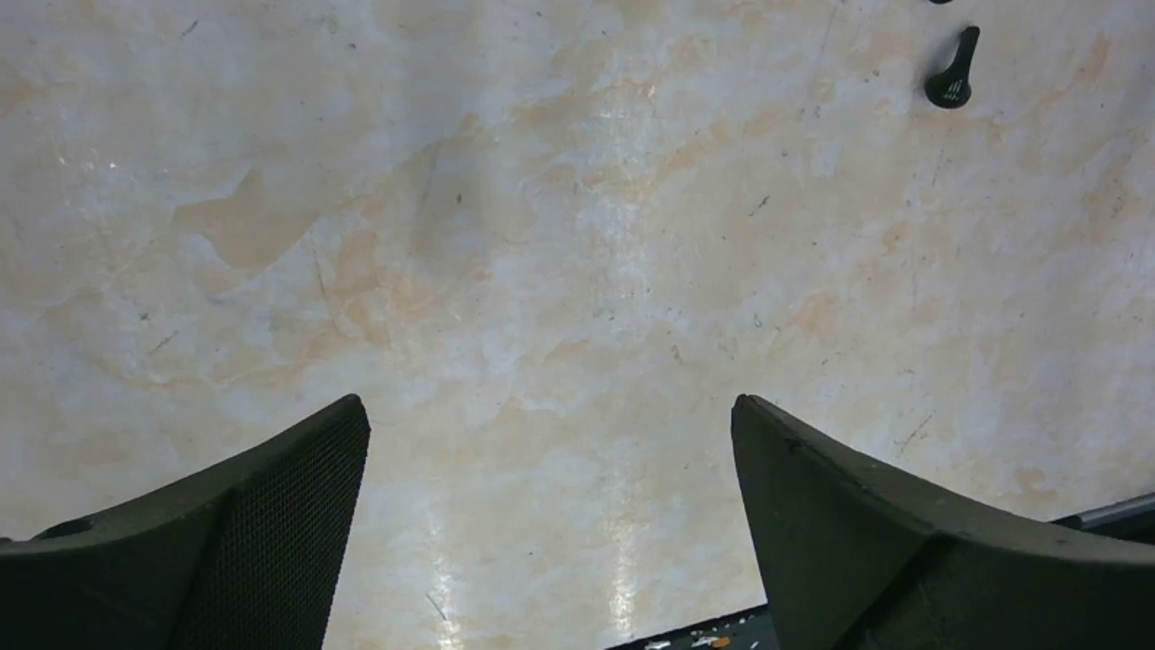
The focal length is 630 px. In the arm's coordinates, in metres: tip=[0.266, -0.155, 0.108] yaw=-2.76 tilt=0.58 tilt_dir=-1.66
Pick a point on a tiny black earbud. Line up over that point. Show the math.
Tiny black earbud: at (948, 87)
Going straight down, the gripper lands at: (477, 297)
Gap right in the picture ≈ 0.184 m
Gap up in the picture ≈ 0.075 m
Picture right, in the arm's axes = (cos(yaw), sin(yaw)) = (cos(-2.76), sin(-2.76)) = (-0.928, -0.372)
Picture up, in the arm's axes = (-sin(yaw), cos(yaw)) = (0.372, -0.928)
Move = gap right × picture right + gap up × picture up = 0.184 × (-0.928, -0.372) + 0.075 × (0.372, -0.928) = (-0.143, -0.138) m
Target = tip + move = (0.266, -0.155) + (-0.143, -0.138) = (0.123, -0.293) m
Length of the move = √((-0.143)² + (-0.138)²) = 0.199 m
Lined up before the move (within 0.02 m)? 0.199 ≥ 0.02, so no
